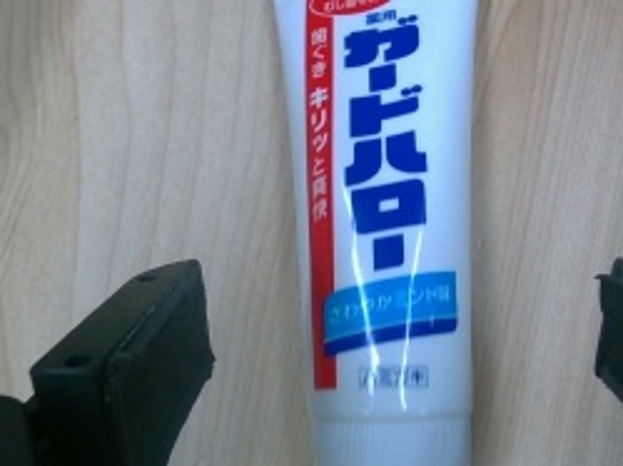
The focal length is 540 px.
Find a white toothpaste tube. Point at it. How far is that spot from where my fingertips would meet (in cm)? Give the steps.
Where the fingertips would meet: pixel (414, 309), depth ≈ 11.2 cm
White toothpaste tube: pixel (375, 53), depth ≈ 14.1 cm
Ahead = object depth − fingertip depth = 14.1 − 11.2 = 2.9 cm
Right of the fingertips ≈ -0.8 cm
Down from the fingertips ≈ -6.6 cm
Straight-line distance = √(ahead² + right² + down²) = √(2.9² + (-0.8)² + (-6.6)²) = 7.3 cm
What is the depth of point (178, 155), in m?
0.163
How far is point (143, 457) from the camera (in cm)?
7.6
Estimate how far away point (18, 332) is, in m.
0.161
